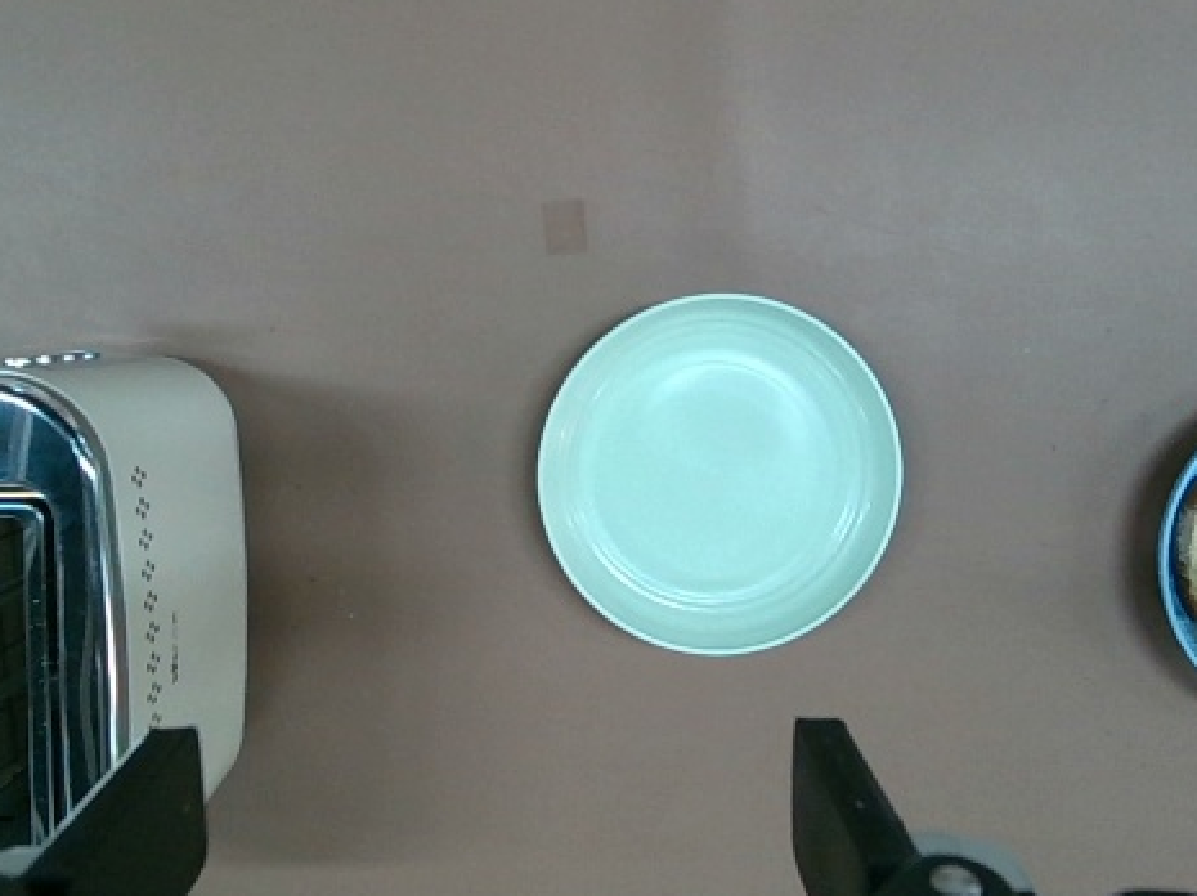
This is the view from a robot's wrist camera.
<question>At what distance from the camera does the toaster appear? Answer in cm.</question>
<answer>37.7 cm</answer>
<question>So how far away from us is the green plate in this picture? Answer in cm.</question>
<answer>55.7 cm</answer>
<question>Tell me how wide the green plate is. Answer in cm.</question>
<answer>19.8 cm</answer>
